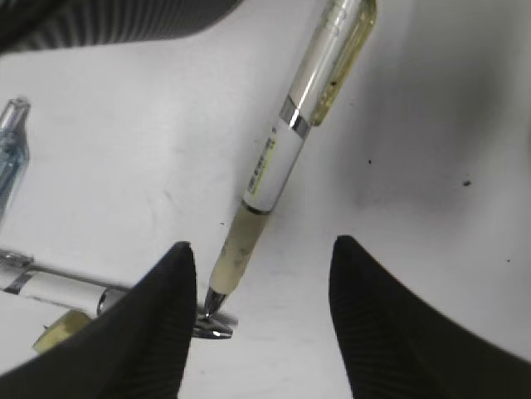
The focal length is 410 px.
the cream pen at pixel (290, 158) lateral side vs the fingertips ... Right.
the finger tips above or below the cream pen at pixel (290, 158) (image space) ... Below.
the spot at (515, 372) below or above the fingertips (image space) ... Below.
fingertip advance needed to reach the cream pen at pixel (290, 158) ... 3.6 centimetres.
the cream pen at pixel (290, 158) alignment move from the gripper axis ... Right 1.1 centimetres, up 2.2 centimetres.
